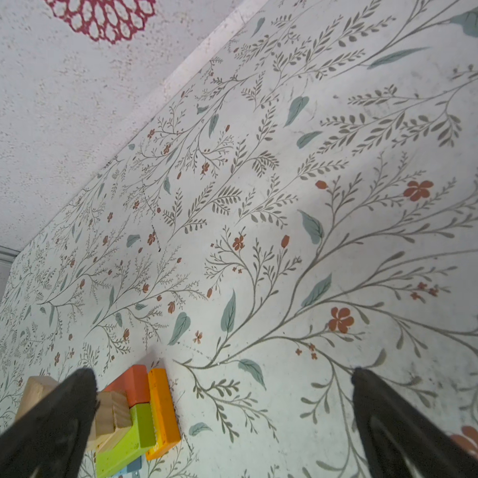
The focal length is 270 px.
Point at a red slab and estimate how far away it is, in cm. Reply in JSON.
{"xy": [132, 385], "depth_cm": 23.1}
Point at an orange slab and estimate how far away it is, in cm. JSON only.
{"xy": [162, 407], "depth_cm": 22.6}
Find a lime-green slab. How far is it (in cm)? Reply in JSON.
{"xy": [130, 439], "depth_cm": 21.1}
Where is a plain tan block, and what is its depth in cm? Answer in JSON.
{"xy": [112, 413], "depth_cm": 21.3}
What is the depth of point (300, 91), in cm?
26.0
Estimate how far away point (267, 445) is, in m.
0.17
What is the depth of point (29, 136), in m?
0.52
